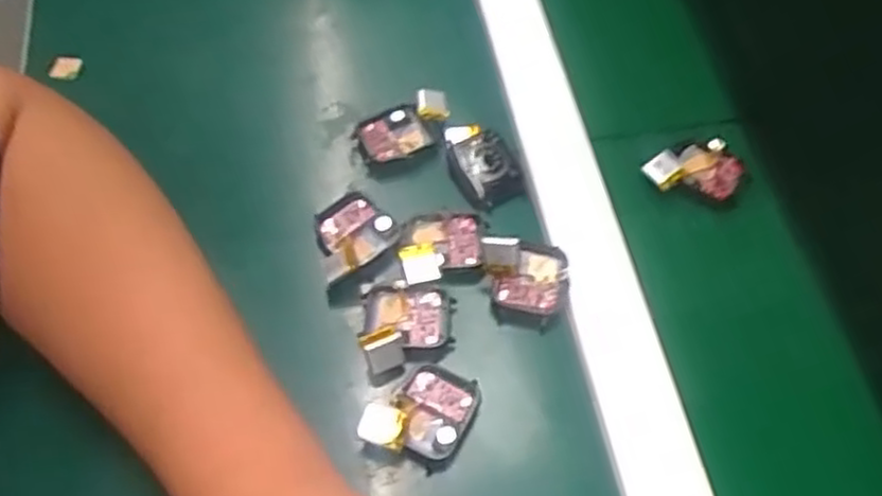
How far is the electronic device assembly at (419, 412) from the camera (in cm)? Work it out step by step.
Edge pixels: (366, 404), (459, 449)
Actual size ≈ 4.9 cm
Size in pixels = sqrt((459 - 366)^2 + (449 - 404)^2) = 103 px
Focal length ≈ 780 px
Depth = focal length * actual size / size in pixels = 780 * 4.9 / 103 = 37.1 cm
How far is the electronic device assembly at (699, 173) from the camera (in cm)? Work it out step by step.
Edge pixels: (642, 165), (740, 184)
Actual size ≈ 5.8 cm
Size in pixels = sqrt((740 - 642)^2 + (184 - 165)^2) = 100 px
Depth = focal length * actual size / size in pixels = 780 * 5.8 / 100 = 45.2 cm
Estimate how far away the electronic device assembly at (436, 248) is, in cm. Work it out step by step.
Edge pixels: (397, 250), (482, 250)
Actual size ≈ 4.5 cm
Size in pixels = 482 - 397 = 85 px
Depth = focal length * actual size / size in pixels = 780 * 4.5 / 85 = 41.3 cm
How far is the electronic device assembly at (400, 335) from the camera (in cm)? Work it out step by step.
Edge pixels: (380, 285), (380, 385)
Actual size ≈ 5.1 cm
Size in pixels = 385 - 285 = 100 px
Depth = focal length * actual size / size in pixels = 780 * 5.1 / 100 = 39.8 cm
